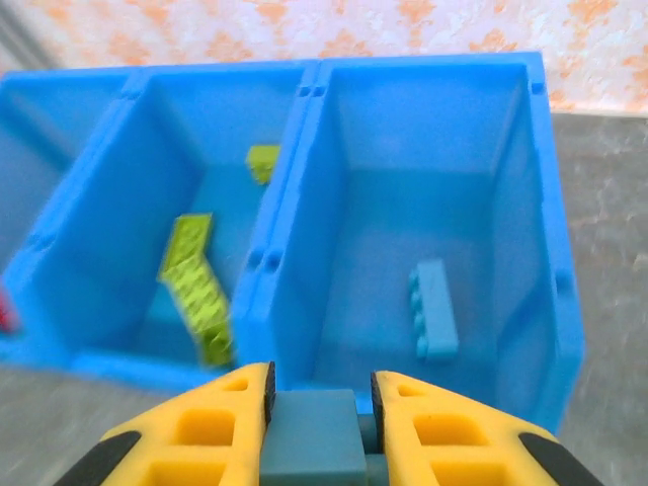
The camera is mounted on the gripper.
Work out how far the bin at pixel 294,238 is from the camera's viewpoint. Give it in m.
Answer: About 0.228 m.
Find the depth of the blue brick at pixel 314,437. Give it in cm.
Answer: Roughly 6.8 cm.
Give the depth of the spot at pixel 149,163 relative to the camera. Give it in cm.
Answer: Its depth is about 32.8 cm.
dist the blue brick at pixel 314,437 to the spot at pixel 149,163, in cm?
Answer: Approximately 31.4 cm.
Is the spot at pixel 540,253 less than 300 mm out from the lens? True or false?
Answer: True.
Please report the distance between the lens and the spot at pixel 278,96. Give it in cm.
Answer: 31.9 cm or so.
